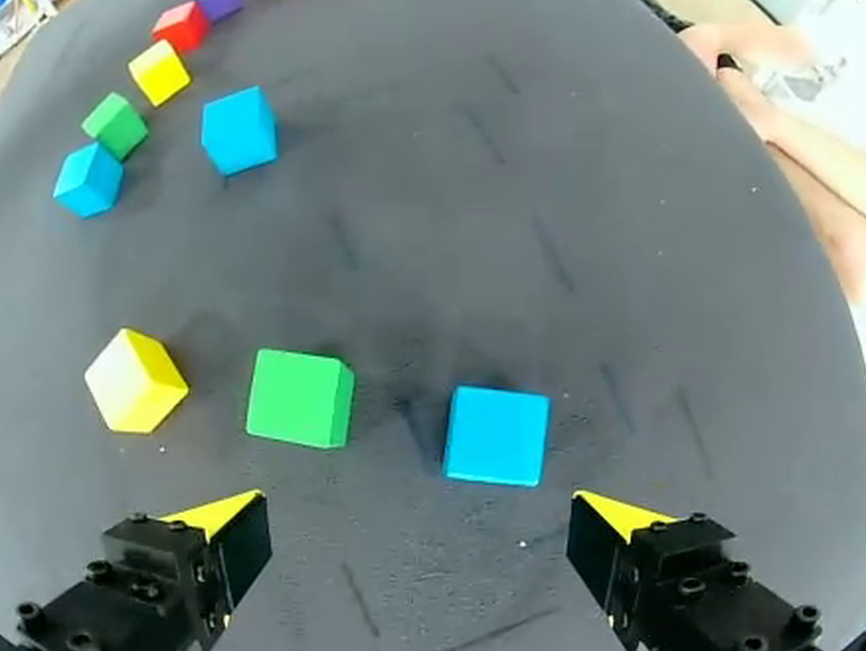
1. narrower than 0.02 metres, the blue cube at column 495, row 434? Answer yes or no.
No
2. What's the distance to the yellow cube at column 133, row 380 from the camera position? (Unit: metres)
I'd say 0.130 metres.
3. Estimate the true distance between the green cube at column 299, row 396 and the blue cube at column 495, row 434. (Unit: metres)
0.064 metres or so.
